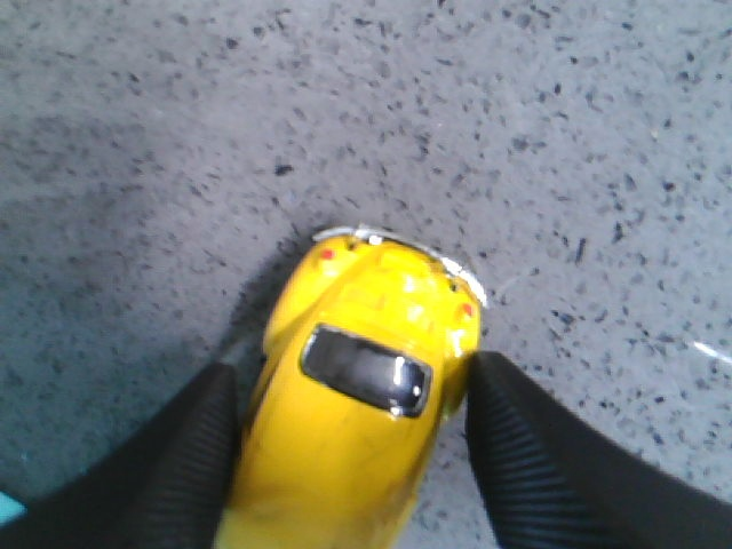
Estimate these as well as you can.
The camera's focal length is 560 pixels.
Quick one: depth of the spot at [199, 36]? Give it in centimetres. Answer in JSON. Answer: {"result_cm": 13.4}
Is the spot at [267, 422] further away from the camera than the spot at [543, 522]? Answer in JSON. Answer: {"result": true}
Quick check: how far is the spot at [125, 205] from the spot at [317, 342]? Give it in centimetres. Answer in JSON. Answer: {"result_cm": 7.4}
